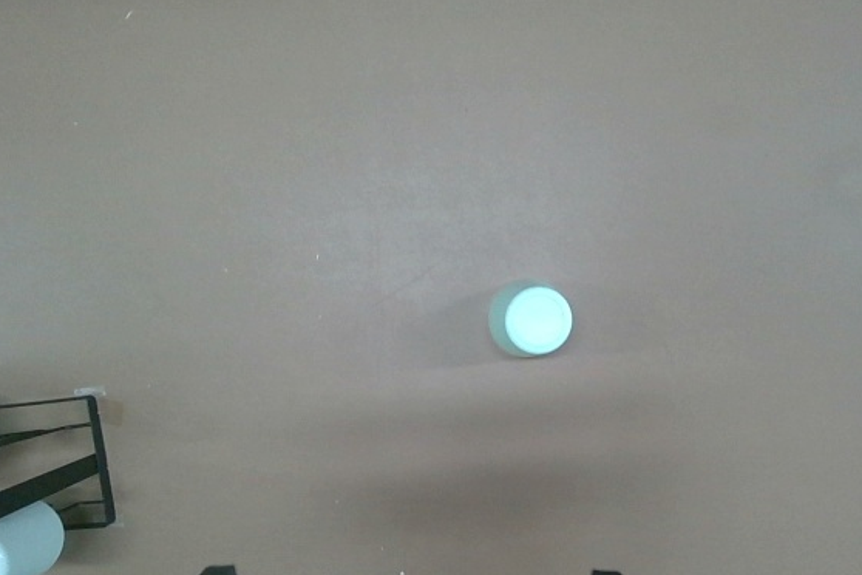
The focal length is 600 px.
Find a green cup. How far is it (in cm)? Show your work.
Location: (530, 320)
Edge pixels: (528, 356), (532, 285)
Size in pixels = √((532 - 528)² + (356 - 285)²) = 71 px
Actual size ≈ 5.9 cm
Distance from the camera = focal length × actual size / size in pixels = 600 × 5.9 / 71 = 49.9 cm
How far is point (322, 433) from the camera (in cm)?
58.8
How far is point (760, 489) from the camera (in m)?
0.601
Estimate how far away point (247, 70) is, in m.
0.551
